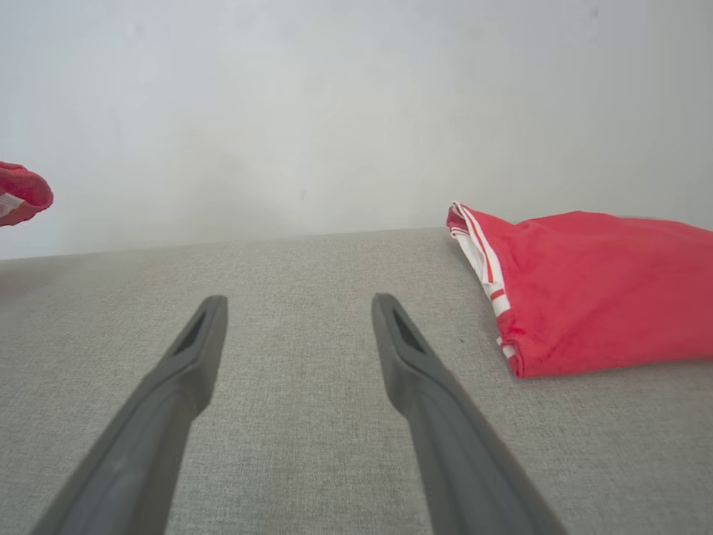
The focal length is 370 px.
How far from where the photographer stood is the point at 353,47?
0.45m

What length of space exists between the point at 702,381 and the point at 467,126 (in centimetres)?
38.3

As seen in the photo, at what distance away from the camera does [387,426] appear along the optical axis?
185mm

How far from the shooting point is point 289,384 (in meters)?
0.21

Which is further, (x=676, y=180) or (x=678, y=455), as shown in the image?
(x=676, y=180)

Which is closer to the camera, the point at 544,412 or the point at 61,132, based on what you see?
the point at 544,412

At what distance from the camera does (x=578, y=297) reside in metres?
0.24

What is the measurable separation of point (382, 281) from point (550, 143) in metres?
0.36

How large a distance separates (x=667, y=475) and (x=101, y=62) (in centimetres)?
65.9

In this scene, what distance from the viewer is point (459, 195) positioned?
546 mm

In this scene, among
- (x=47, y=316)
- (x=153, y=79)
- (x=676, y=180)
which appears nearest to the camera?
(x=47, y=316)

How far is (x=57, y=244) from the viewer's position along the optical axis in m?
0.57

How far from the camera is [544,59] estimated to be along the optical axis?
1.511 ft

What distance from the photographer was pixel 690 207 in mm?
556

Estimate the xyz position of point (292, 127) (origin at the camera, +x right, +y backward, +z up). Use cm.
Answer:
(-8.7, -49.1, 19.3)

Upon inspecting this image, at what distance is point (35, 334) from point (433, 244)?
0.35 m

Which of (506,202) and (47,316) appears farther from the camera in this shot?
(506,202)

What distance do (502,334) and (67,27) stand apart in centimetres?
61.5

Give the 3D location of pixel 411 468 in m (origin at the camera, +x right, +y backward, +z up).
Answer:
(0.025, -0.168, -0.091)

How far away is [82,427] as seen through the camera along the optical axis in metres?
0.18

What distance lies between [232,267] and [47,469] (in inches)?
8.03

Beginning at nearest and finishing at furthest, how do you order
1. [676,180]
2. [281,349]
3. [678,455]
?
1. [678,455]
2. [281,349]
3. [676,180]

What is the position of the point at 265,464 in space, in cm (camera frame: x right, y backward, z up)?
(-4.3, -16.9, -9.4)
